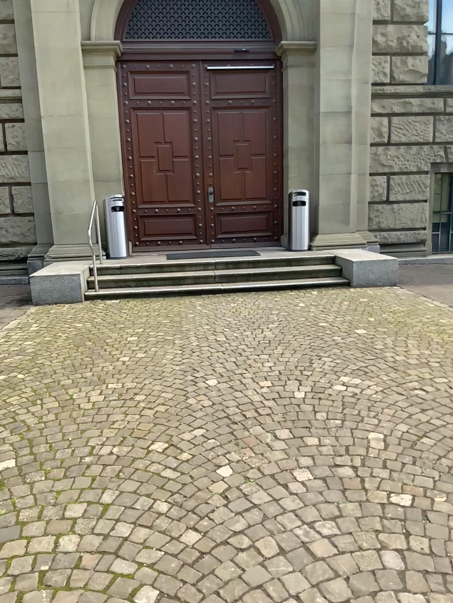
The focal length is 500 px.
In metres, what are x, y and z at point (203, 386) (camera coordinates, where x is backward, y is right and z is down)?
(-3.83, -0.17, 0.70)

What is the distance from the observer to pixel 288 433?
10.0ft

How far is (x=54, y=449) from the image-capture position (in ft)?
9.61

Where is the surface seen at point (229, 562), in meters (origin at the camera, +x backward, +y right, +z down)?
(-2.02, 0.01, 1.08)

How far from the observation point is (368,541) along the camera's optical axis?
83.3 inches

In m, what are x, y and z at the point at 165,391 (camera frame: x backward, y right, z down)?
(-3.75, -0.45, 0.72)

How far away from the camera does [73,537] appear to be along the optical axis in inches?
86.1

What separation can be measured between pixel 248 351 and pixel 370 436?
181 centimetres

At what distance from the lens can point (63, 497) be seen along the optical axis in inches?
97.5

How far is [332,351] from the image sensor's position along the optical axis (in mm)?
4590

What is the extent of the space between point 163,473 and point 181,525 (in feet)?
1.44

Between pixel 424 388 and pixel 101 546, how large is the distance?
102 inches

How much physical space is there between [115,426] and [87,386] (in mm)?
786

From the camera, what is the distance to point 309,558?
204 cm

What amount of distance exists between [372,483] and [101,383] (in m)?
2.22

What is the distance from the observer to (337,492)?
8.10 ft

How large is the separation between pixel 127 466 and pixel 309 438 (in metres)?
1.07

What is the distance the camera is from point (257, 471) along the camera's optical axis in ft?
8.75
